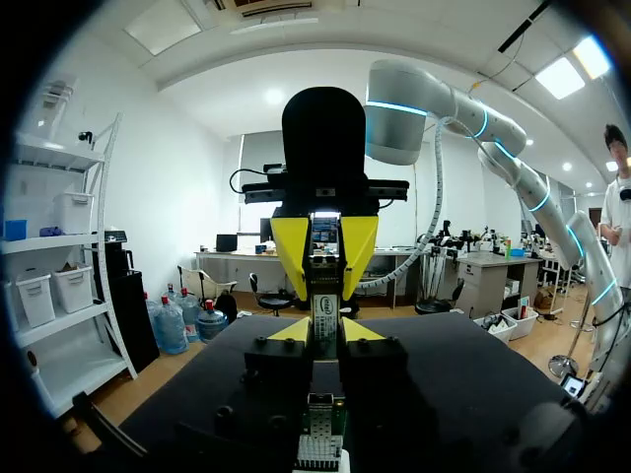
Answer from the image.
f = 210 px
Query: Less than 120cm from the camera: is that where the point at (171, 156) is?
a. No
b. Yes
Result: a
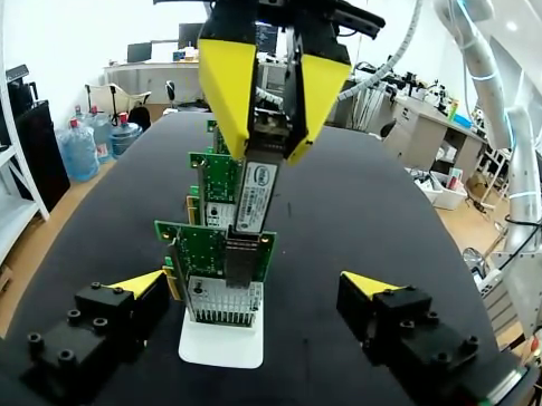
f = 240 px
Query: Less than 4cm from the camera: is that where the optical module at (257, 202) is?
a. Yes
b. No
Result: b
